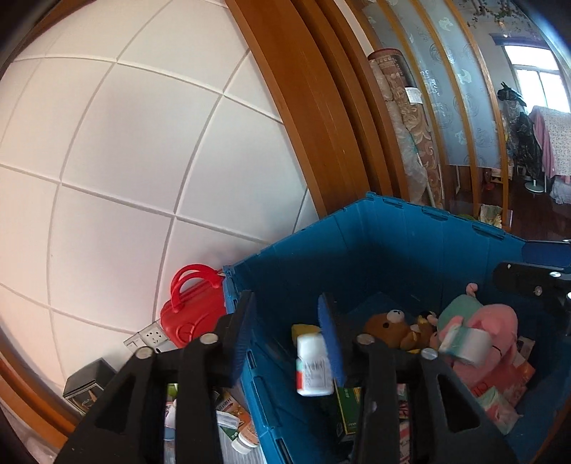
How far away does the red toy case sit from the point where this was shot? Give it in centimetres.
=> 50.7 centimetres
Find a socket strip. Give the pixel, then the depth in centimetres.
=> (150, 337), 59.0 centimetres
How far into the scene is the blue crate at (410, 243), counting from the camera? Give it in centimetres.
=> 42.0 centimetres
